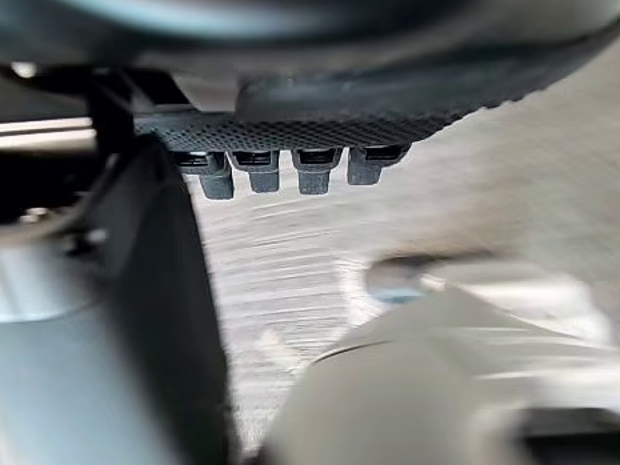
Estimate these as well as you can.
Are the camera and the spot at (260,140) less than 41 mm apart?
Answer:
no
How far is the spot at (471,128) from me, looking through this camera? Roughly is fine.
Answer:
592 mm
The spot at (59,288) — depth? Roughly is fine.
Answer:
43 mm
